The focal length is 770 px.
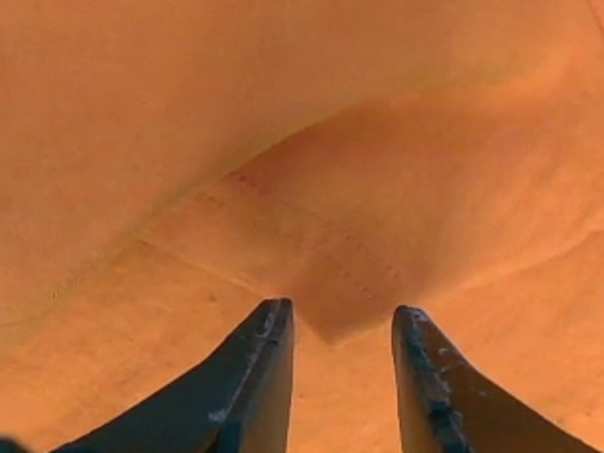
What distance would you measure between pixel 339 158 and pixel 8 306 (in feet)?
0.228

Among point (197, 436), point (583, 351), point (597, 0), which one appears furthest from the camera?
point (583, 351)

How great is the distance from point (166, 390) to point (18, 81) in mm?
69

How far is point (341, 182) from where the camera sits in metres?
0.161

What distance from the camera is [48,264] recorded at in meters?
0.138

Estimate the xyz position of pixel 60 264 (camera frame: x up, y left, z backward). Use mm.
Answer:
(-7, 43, -139)

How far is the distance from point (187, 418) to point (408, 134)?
0.289ft

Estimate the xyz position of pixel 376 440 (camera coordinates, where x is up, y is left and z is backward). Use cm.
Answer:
(-5.3, -1.9, -18.9)

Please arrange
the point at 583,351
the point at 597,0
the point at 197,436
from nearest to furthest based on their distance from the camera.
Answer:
the point at 197,436, the point at 597,0, the point at 583,351

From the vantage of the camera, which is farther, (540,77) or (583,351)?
(583,351)

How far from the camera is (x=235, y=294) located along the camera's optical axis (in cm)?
17.1

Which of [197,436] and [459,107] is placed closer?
[197,436]

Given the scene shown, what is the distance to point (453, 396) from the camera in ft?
0.318

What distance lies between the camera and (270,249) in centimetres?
16.5

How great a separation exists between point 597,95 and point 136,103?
9.7 centimetres

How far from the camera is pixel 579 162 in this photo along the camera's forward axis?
163mm

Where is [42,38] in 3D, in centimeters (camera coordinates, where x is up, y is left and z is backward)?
(3.4, 4.7, -14.1)

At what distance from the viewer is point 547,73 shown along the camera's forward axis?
6.28 inches

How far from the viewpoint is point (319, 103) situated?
0.494 feet

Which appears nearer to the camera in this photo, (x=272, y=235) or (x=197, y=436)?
(x=197, y=436)

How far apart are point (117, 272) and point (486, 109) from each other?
0.281 feet

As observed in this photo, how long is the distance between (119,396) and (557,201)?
0.107 metres

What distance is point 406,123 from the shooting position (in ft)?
0.525
